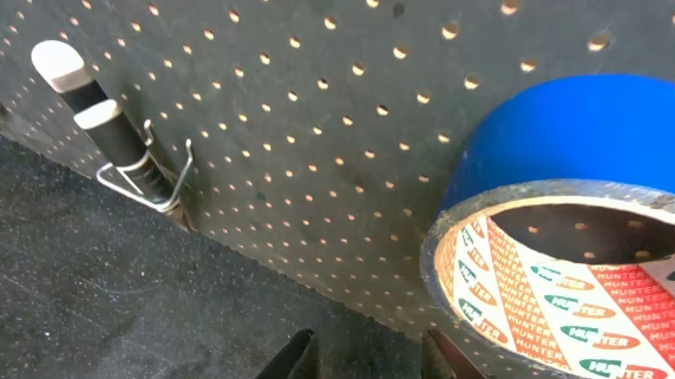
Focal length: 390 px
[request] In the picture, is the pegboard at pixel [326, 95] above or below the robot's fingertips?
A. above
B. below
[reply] A
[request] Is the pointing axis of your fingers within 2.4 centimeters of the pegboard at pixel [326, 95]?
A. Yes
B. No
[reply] B
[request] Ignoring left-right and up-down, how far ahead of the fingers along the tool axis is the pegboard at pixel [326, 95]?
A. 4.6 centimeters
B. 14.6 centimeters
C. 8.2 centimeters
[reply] C
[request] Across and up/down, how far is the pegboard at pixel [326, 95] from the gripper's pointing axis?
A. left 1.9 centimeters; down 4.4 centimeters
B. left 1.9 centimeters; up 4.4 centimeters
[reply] B
